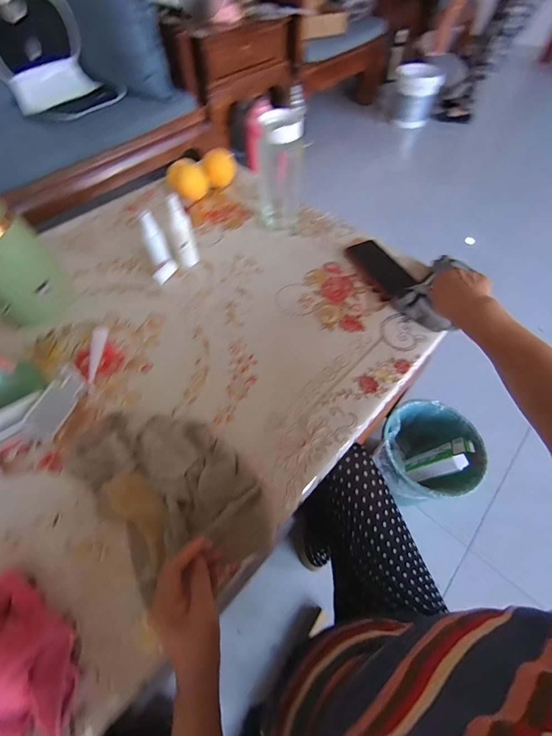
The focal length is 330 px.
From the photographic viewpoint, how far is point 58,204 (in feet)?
5.48

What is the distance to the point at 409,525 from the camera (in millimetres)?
933

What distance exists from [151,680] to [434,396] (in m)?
1.03

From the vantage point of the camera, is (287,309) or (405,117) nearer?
(287,309)

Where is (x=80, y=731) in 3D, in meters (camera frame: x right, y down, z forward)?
(-0.195, 0.363, 0.327)

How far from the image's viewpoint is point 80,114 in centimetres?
143.1

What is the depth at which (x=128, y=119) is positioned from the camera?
147.0 cm

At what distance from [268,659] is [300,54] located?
95.55 inches

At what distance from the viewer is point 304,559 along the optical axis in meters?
0.82

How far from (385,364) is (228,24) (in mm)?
1746

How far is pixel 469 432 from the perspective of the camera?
78.7 cm

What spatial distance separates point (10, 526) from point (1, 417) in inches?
5.61

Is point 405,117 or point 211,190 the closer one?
point 211,190

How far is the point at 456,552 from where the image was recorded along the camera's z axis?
88.0 centimetres

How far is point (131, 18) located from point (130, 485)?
162.3cm

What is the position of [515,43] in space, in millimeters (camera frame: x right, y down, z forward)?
(1268, -1716, 1733)

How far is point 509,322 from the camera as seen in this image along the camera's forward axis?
40.9 centimetres

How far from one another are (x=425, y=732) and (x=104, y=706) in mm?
315

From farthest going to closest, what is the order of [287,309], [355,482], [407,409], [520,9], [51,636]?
[520,9], [407,409], [287,309], [355,482], [51,636]

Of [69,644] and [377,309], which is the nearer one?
[69,644]

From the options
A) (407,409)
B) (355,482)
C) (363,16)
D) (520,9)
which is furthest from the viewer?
(363,16)

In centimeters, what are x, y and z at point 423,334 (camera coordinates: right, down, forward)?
(26.7, -6.1, 59.3)

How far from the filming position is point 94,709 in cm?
33.7
